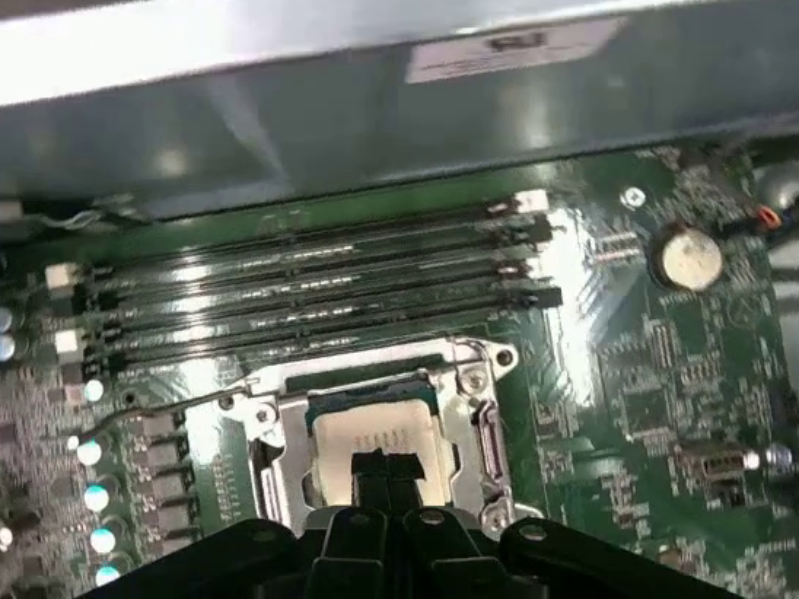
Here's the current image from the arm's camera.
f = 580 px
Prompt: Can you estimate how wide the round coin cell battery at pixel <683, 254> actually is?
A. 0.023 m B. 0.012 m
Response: A.

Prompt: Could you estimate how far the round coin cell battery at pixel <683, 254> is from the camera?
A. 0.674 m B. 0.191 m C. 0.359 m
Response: B.

